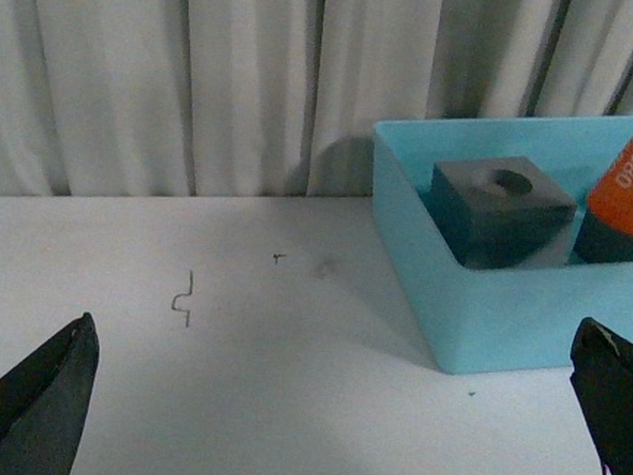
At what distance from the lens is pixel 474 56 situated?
0.576 metres

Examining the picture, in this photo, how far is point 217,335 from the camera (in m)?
0.462

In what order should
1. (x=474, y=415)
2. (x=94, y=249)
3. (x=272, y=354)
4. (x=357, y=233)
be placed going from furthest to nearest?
(x=357, y=233), (x=94, y=249), (x=272, y=354), (x=474, y=415)

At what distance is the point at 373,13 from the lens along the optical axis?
50.8 cm

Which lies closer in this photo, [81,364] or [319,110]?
[81,364]

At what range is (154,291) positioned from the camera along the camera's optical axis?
0.498m

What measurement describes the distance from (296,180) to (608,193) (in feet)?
0.978

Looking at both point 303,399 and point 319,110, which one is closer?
point 303,399

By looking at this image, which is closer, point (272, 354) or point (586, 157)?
point (272, 354)

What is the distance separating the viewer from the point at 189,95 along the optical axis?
561 millimetres

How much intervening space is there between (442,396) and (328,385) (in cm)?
8.0

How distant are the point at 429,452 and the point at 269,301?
0.177 metres

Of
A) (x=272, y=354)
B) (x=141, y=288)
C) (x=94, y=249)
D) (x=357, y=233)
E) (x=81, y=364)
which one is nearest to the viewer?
(x=81, y=364)

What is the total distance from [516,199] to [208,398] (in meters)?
0.291

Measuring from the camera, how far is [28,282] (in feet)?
1.626

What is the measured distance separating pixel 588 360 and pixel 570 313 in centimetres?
34.0

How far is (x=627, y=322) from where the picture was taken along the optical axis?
16.98 inches

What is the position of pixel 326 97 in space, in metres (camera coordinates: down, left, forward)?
(-0.135, -0.010, 0.558)

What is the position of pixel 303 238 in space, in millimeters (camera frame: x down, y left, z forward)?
(1, 14, 574)

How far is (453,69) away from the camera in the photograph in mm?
580

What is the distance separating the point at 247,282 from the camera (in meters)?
0.515

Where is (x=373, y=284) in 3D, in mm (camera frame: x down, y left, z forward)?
(41, -49, 524)

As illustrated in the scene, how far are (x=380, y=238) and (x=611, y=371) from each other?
1.601 feet
